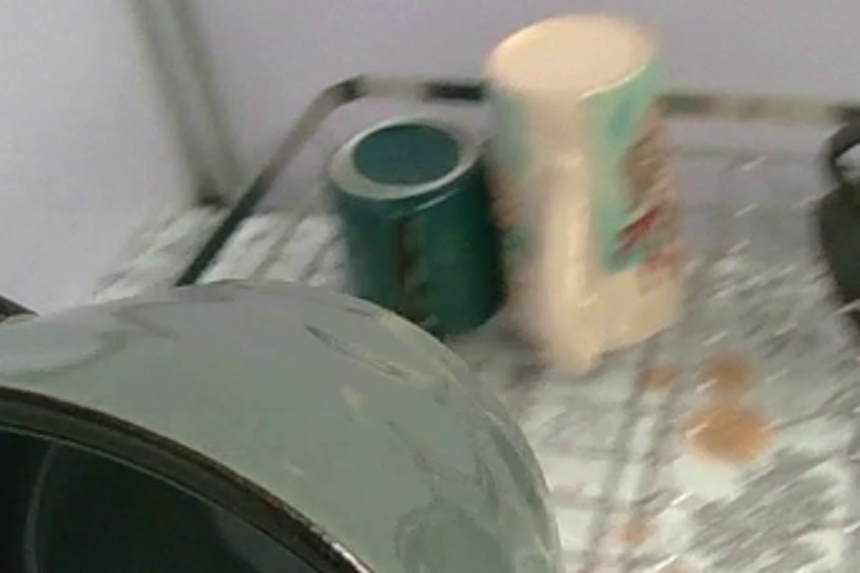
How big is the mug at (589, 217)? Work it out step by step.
Physical span ~ 15.7 cm
Edge pixels: (562, 19), (607, 350)
Span in pixels = sqrt((607 - 562)**2 + (350 - 19)**2) = 334 px
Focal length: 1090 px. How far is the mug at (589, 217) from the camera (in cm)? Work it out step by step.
Distance from the camera = focal length * physical span / span in pixels = 1090 * 15.7 / 334 = 51.2 cm
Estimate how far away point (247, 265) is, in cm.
67.5
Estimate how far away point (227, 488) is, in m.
0.074
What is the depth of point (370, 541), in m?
0.080
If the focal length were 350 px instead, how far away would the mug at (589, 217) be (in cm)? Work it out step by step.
Distance from the camera = focal length * physical span / span in pixels = 350 * 15.7 / 334 = 16.5 cm
